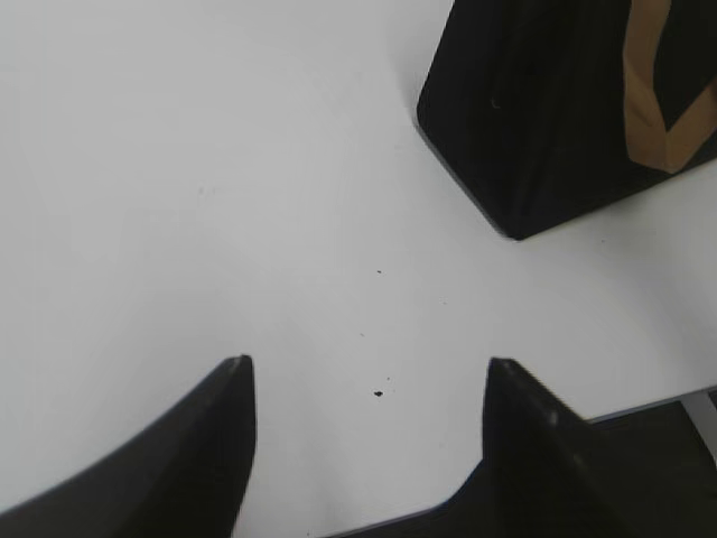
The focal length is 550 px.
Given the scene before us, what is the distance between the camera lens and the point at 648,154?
1.288 ft

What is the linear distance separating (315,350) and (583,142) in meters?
0.224

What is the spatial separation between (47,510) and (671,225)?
1.520 ft

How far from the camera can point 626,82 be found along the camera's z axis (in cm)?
34.3

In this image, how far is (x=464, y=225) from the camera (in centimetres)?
42.2

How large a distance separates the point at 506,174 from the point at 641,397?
0.170 metres

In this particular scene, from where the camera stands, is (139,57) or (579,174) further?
(139,57)

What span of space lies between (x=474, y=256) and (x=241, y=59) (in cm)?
29.4

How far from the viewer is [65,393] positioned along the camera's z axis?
33.6 cm

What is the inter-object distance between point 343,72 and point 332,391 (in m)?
0.312

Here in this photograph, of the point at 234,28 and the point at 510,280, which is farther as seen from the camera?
the point at 234,28

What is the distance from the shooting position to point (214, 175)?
0.442 m

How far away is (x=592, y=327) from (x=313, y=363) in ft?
0.625

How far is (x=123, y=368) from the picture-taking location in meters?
0.347

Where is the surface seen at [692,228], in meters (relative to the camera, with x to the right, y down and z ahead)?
(0.260, -0.017, 0.432)

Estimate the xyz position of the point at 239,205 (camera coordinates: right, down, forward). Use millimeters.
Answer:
(-92, -35, 425)

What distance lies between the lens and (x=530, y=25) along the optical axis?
1.112 feet

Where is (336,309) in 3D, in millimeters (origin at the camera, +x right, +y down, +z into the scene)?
(-15, 41, 376)

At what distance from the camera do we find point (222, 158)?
0.452 meters

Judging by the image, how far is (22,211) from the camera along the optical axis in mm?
413

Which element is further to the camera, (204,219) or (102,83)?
(102,83)
